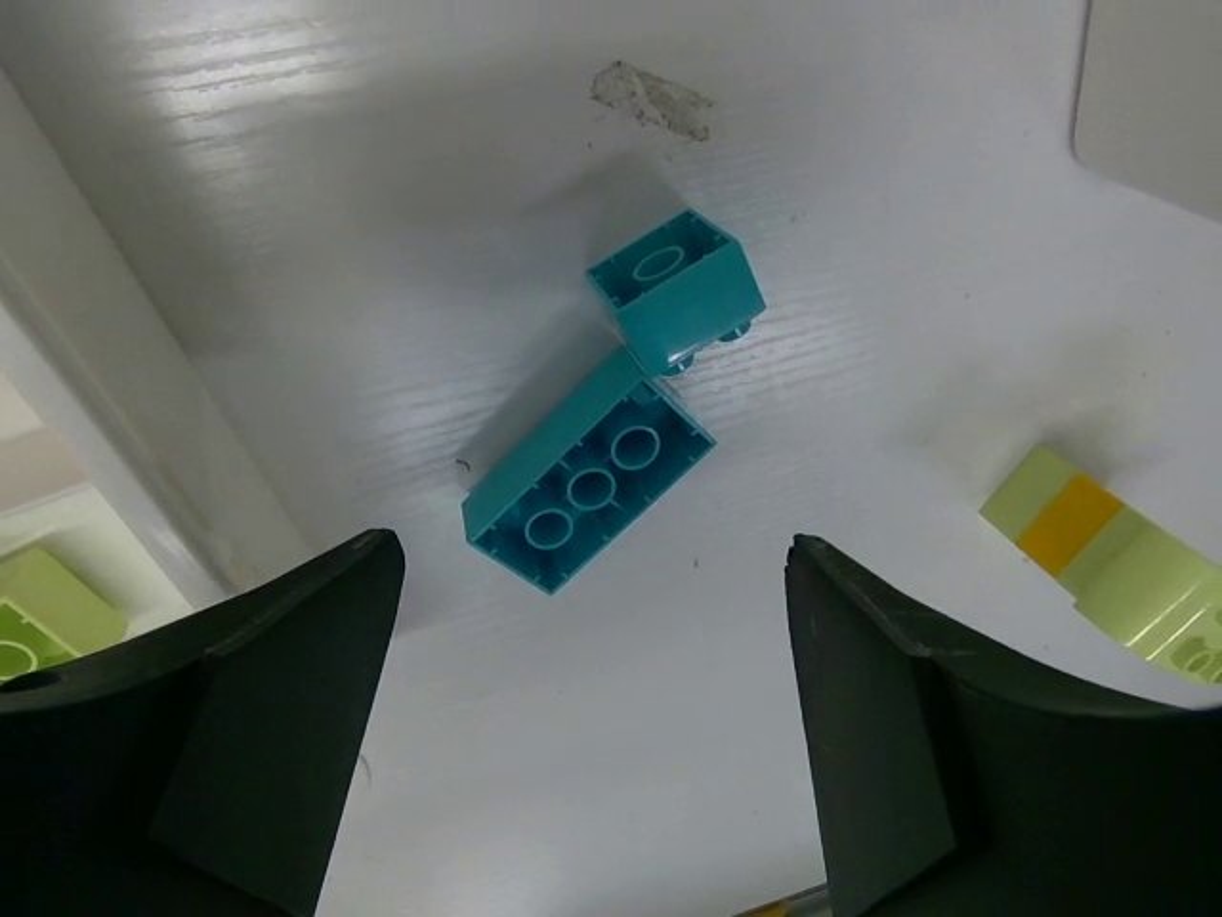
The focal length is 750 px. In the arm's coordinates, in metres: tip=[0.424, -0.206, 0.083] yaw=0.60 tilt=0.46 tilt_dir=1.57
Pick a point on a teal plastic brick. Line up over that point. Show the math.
Teal plastic brick: at (617, 444)
Spot straight below the gripper: (525, 413)
Error right in the picture ≈ 0.021 m
Error up in the picture ≈ -0.003 m
Picture right, in the arm's axes = (cos(yaw), sin(yaw)) = (cos(0.60), sin(0.60)) = (0.825, 0.565)
Picture up, in the arm's axes = (-sin(yaw), cos(yaw)) = (-0.565, 0.825)
Move = error right × picture right + error up × picture up = 0.021 × (0.825, 0.565) + (-0.003) × (-0.565, 0.825) = (0.019, 0.009) m
New position = tip + move = (0.424, -0.206) + (0.019, 0.009) = (0.443, -0.197) m
Length of the move = √(0.019² + 0.009²) = 0.021 m
Lined up before the move (within 0.02 m)? 0.021 ≥ 0.02, so no
